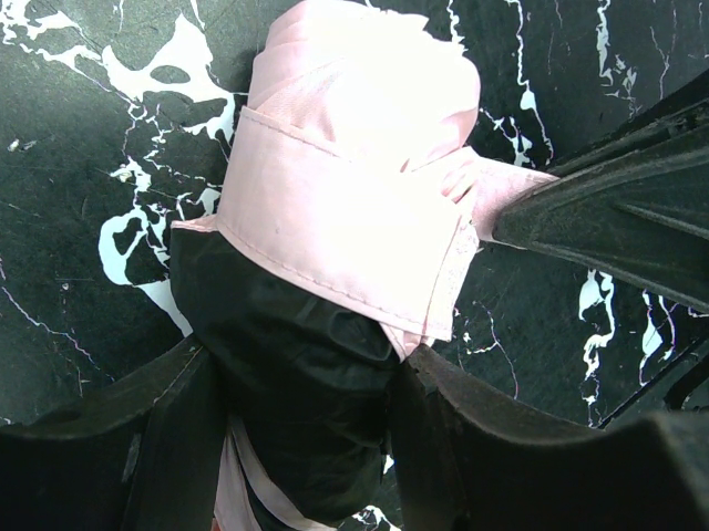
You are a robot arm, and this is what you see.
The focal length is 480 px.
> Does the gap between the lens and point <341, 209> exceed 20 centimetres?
Nope
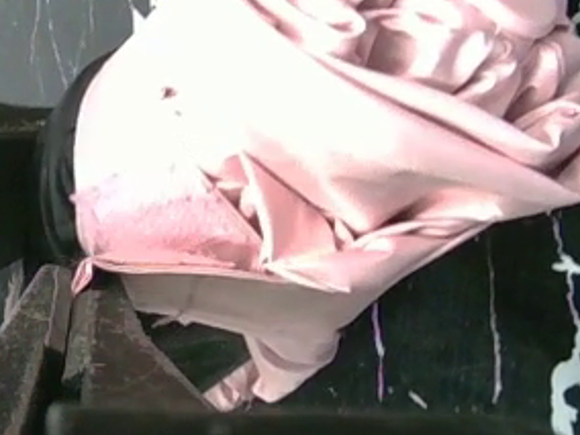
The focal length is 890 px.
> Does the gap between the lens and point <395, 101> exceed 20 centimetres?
Nope
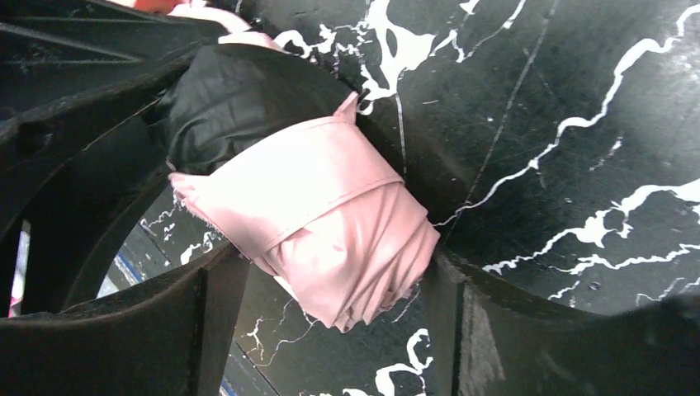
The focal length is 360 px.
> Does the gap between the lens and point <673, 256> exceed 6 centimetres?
Yep
